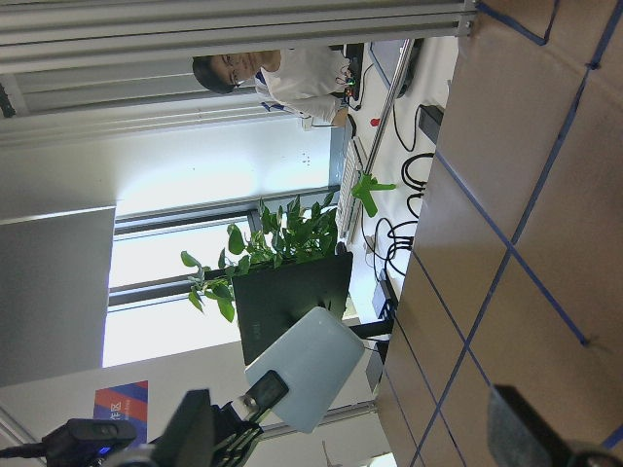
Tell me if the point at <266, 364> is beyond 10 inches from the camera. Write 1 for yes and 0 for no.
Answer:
1
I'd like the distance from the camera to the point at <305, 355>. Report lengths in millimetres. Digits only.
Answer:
540
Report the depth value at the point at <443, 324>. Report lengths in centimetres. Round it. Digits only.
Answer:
86
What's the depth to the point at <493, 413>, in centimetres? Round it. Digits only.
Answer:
14
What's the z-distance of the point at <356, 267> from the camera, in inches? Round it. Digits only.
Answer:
64
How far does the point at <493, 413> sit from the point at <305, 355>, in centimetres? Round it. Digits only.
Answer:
41
